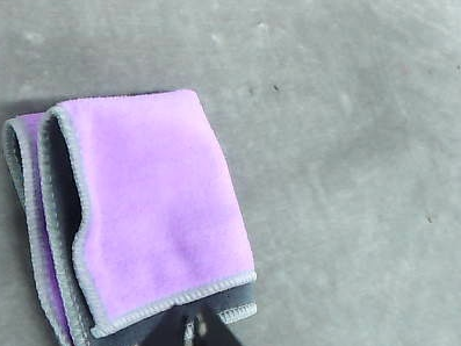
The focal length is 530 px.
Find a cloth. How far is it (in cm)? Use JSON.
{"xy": [122, 182], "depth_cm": 25.0}
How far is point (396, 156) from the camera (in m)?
0.44
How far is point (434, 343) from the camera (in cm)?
39.3
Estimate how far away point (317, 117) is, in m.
0.40
